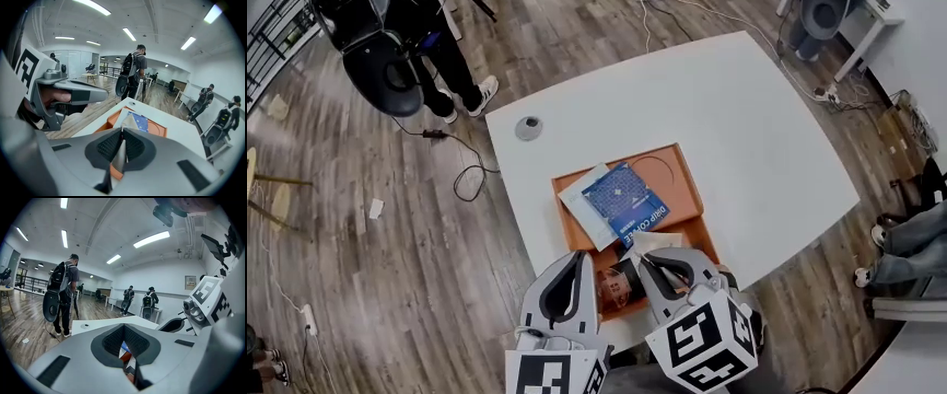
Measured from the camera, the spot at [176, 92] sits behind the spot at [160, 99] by 1.12 m.
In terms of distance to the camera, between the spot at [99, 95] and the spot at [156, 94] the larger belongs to the spot at [156, 94].
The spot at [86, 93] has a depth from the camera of 0.09 m.
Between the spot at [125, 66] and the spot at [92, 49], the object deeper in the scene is the spot at [92, 49].
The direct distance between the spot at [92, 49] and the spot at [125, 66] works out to 5.57 m.
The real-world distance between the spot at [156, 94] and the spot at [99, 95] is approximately 3.80 m.
